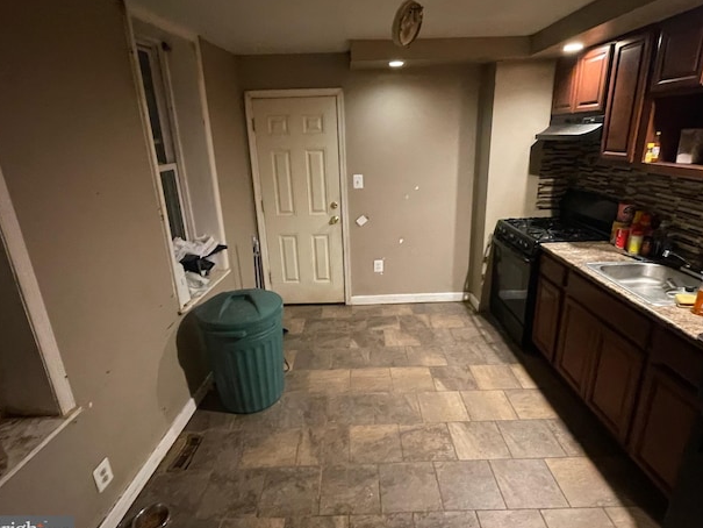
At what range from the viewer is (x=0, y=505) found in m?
1.28

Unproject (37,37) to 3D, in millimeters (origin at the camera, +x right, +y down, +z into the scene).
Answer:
(-1115, -803, 1428)

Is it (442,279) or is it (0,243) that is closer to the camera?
(0,243)

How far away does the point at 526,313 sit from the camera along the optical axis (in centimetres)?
296

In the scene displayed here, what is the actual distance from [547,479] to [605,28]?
2429 millimetres

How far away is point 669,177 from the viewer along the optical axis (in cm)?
241

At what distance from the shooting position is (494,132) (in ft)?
10.6

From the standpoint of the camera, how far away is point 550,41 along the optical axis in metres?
2.63

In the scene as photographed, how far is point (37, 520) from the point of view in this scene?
1415 millimetres

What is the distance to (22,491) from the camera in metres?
1.35

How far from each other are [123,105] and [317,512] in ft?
6.98

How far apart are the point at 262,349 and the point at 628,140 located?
2.50m

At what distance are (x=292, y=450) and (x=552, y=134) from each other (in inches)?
111

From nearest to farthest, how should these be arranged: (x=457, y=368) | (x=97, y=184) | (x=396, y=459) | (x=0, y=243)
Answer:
(x=0, y=243) < (x=97, y=184) < (x=396, y=459) < (x=457, y=368)

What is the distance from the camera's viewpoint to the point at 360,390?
8.88 ft

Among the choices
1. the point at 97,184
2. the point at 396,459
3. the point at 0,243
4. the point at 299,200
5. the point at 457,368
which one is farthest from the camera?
the point at 299,200

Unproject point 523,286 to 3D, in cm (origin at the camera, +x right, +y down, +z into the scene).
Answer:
(129, 17, 295)

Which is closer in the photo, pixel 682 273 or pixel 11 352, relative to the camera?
pixel 11 352

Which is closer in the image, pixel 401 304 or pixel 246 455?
pixel 246 455

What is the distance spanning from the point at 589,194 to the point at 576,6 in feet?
4.59

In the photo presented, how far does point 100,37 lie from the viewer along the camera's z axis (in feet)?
5.74

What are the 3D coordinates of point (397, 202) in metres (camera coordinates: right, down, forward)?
(0.44, -0.58, 3.76)

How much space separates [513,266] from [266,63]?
266 centimetres
